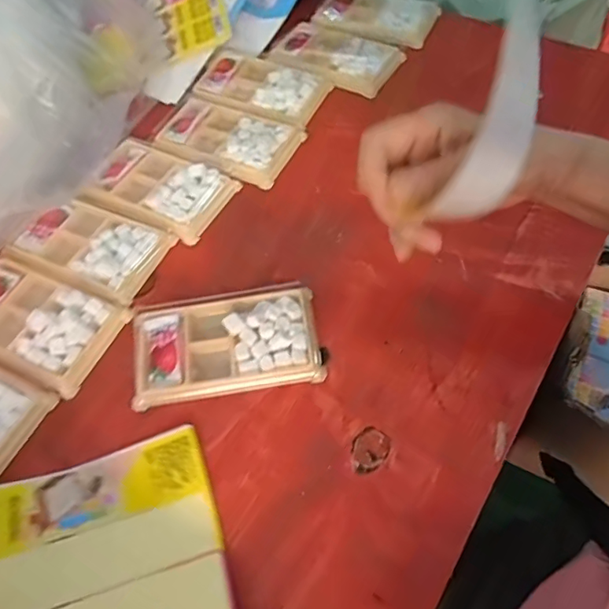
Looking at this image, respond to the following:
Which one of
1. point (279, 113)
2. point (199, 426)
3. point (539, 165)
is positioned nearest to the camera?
point (539, 165)

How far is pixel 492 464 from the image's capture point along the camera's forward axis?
1.103 feet

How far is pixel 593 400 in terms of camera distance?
878 millimetres

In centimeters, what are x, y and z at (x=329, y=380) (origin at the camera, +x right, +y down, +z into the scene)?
(1.8, 5.5, 37.4)

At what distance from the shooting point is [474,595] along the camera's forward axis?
396mm

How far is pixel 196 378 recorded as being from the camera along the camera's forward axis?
37.1 centimetres

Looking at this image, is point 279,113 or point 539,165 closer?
point 539,165

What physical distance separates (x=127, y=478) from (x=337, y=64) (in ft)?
1.469

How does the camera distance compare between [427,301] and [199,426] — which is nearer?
[199,426]

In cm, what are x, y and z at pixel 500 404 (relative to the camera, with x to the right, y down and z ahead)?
(13.5, 6.9, 35.5)

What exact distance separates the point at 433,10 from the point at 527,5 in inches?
5.80

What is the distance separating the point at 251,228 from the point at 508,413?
10.12 inches

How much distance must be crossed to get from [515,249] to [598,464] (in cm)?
39.4

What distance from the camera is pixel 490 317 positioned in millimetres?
388

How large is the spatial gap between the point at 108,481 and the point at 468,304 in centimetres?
28.8

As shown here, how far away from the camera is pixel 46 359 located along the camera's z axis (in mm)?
386

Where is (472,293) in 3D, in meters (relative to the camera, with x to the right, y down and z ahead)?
(0.131, -0.009, 0.402)

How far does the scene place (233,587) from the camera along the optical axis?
301mm

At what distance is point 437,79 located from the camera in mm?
581

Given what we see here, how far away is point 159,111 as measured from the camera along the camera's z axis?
547mm

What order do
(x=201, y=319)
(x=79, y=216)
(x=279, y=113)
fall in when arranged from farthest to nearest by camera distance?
(x=279, y=113)
(x=79, y=216)
(x=201, y=319)

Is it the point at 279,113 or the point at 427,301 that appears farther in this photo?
the point at 279,113

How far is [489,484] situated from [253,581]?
0.160m
